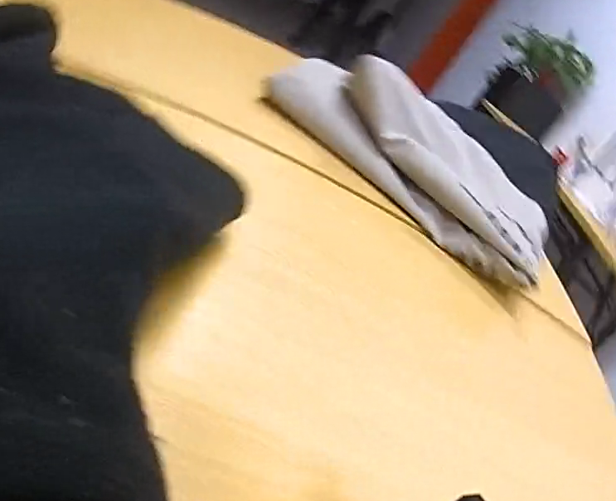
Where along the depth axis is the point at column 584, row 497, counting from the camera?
28.1 cm
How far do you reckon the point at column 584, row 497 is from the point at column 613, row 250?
136.1 cm
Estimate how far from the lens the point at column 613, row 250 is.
139.0 cm
